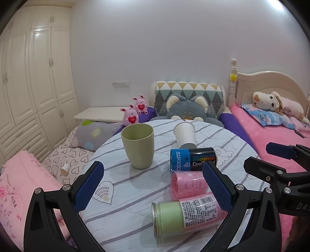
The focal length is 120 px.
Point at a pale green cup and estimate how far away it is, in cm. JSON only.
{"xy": [138, 145], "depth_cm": 25.4}
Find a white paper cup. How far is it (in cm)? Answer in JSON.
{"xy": [185, 136], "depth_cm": 33.3}
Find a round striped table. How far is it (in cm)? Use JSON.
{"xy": [123, 182], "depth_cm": 26.0}
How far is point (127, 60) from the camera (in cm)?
120.6
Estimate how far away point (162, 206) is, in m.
0.151
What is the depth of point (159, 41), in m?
1.006
